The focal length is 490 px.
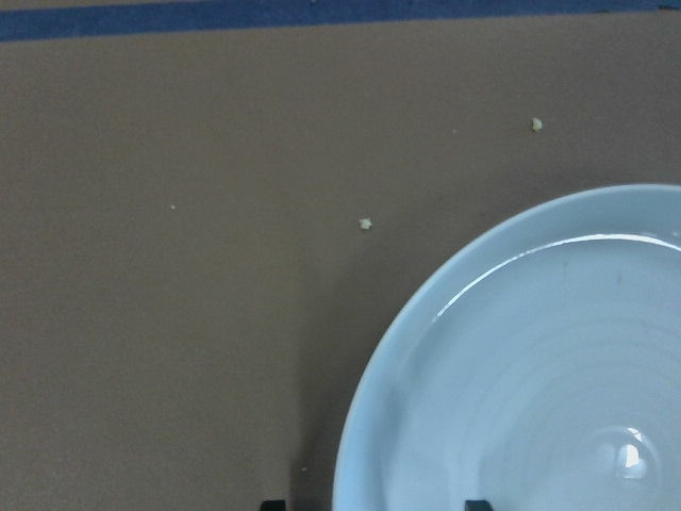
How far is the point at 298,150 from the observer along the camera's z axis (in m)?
0.162

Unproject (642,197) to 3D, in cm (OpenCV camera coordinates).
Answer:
(9.6, -1.9, 15.8)

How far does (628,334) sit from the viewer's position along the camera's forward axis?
16.3 centimetres

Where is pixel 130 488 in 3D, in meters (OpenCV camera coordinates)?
(-0.068, 0.074, 0.159)

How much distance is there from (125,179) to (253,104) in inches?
1.89

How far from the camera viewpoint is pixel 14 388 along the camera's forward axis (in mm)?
158

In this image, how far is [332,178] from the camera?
16.3cm

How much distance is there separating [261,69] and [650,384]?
0.165 m

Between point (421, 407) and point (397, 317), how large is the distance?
0.030m

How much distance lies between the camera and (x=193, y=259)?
16.1cm

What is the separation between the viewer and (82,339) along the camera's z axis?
159 mm

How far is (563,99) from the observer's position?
6.56 inches

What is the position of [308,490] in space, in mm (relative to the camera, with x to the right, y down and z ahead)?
(-11, 76, 163)

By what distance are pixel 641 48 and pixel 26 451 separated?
0.801 ft

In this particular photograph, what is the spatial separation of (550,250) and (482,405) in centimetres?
5.5

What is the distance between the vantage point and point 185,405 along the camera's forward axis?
0.161m

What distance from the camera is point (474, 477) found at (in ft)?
0.527

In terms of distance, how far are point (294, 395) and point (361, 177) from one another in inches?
2.95
